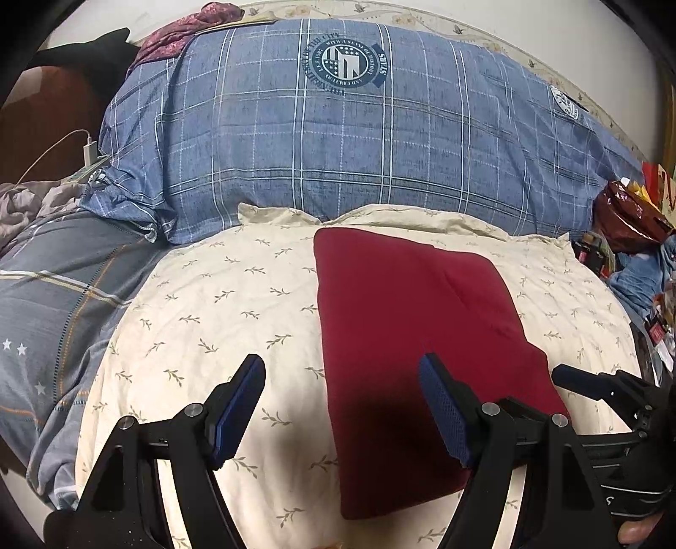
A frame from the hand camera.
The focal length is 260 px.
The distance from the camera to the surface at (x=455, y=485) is 0.11 m.
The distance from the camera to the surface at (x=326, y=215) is 0.43 m.
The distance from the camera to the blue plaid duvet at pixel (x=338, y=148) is 0.38 m.
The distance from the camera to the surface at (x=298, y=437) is 0.16 m.
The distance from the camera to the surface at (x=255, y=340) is 0.22 m.
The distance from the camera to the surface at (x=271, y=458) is 0.15 m.
